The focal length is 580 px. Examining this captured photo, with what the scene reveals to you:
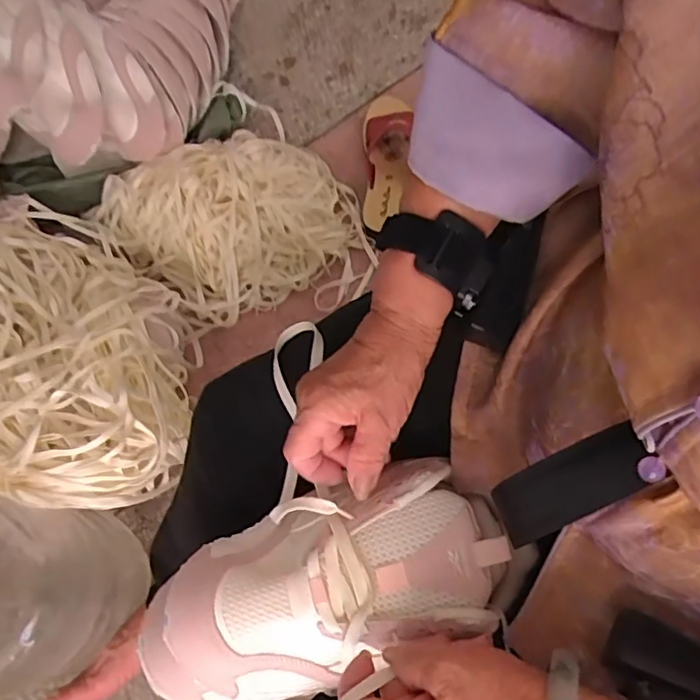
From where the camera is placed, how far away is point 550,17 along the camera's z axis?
28.3 cm

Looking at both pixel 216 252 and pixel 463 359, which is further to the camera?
pixel 216 252

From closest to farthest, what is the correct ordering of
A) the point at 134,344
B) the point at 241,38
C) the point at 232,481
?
the point at 232,481
the point at 134,344
the point at 241,38

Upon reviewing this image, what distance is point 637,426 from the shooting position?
0.22 m

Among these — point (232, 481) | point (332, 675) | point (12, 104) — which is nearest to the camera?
point (332, 675)

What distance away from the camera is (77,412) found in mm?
607

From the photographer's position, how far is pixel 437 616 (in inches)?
12.30

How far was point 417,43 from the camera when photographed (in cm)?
102.5

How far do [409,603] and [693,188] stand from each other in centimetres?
25.0

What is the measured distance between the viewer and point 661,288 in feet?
0.68

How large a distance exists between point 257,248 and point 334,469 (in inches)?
20.61

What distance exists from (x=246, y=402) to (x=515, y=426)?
198 mm

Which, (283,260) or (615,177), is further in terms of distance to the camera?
(283,260)

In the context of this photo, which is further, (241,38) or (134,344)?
(241,38)

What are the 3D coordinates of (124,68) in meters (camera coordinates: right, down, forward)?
(-0.293, -0.359, 0.828)

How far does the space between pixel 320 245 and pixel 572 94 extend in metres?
0.58

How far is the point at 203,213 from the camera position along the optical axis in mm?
832

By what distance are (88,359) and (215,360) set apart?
0.20 meters

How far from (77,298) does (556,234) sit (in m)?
0.60

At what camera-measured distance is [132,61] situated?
831 millimetres

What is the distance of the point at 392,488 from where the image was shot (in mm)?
350

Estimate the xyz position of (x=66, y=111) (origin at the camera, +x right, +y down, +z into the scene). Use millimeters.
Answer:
(-344, -283, 768)

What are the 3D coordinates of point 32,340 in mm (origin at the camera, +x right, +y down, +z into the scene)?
(-356, -5, 672)
